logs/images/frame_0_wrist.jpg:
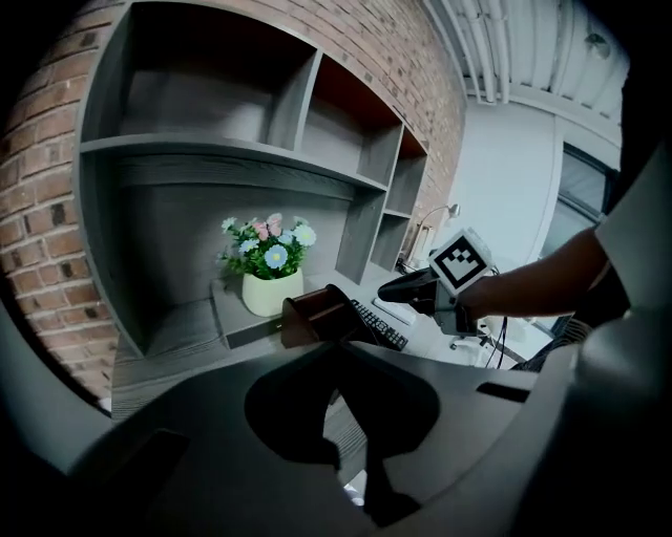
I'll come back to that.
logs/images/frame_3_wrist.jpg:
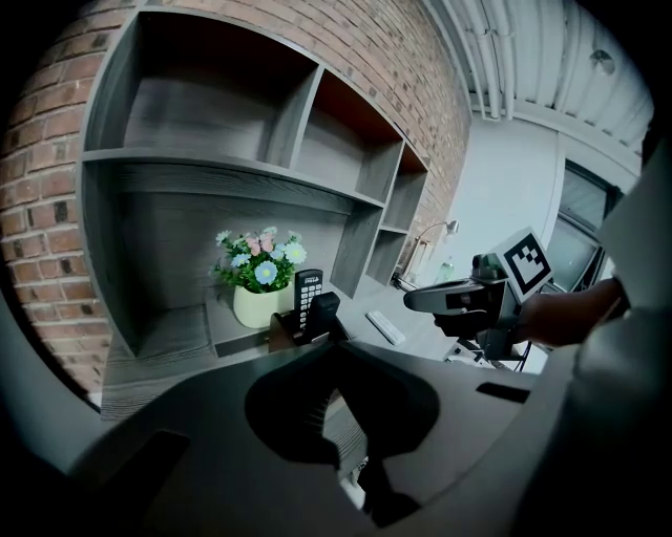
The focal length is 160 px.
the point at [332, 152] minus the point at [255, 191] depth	8.8 cm
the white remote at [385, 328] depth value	44.1 cm
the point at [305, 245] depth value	49.4 cm
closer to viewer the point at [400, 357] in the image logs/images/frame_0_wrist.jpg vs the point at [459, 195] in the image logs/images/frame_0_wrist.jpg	the point at [400, 357] in the image logs/images/frame_0_wrist.jpg
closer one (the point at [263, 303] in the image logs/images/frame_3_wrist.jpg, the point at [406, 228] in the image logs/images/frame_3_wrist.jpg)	the point at [263, 303] in the image logs/images/frame_3_wrist.jpg
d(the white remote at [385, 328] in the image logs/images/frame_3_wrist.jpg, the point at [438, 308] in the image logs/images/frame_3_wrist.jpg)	29.9 cm
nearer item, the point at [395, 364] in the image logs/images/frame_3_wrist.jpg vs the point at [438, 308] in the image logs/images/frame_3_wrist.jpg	the point at [395, 364] in the image logs/images/frame_3_wrist.jpg
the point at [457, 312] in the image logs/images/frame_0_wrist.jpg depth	20.4 cm
